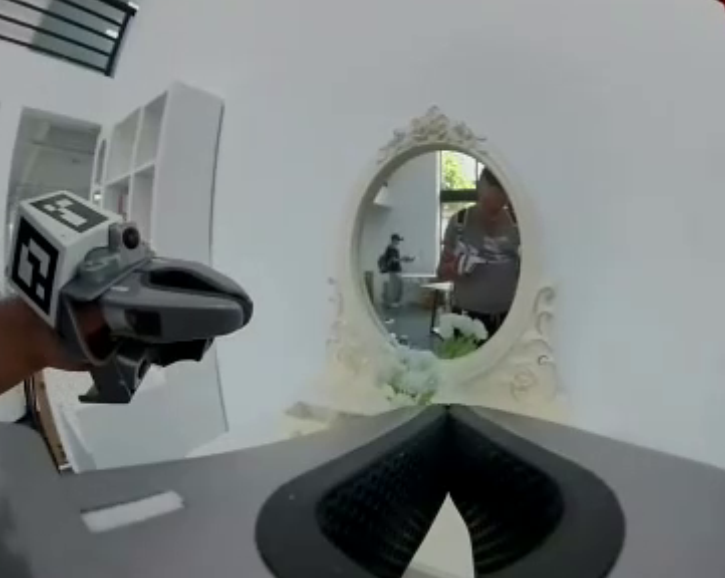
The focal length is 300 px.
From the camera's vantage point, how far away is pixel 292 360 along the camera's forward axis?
41.78 inches

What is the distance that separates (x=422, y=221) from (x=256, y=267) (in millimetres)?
637

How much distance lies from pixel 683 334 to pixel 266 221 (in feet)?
4.229

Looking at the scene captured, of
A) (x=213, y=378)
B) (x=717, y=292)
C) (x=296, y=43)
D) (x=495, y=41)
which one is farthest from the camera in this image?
(x=213, y=378)

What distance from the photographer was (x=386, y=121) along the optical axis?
2.527ft

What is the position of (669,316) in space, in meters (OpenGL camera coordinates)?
(0.713, -0.091, -0.486)

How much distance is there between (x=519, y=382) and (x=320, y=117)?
3.168 feet

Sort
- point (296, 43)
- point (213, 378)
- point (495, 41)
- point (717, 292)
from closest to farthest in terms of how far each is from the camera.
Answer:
point (717, 292) < point (495, 41) < point (296, 43) < point (213, 378)

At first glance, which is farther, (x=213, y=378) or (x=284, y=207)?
(x=213, y=378)

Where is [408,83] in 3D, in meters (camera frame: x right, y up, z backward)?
(0.101, 0.568, -0.723)

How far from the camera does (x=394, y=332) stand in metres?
0.863

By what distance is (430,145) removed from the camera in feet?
2.315

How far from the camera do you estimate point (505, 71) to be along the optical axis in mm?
591

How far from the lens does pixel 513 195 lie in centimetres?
62.9

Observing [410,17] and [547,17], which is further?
[410,17]

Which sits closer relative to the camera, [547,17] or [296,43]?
[547,17]

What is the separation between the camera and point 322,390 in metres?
0.937

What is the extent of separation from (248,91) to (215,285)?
1.179 metres

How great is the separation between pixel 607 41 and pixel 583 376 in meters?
0.896

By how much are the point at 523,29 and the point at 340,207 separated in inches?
28.42

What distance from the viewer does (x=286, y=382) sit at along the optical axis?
109.7cm

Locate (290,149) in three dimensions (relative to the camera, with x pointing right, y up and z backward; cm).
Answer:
(-25.6, 45.2, -96.6)

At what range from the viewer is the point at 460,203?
2.342ft
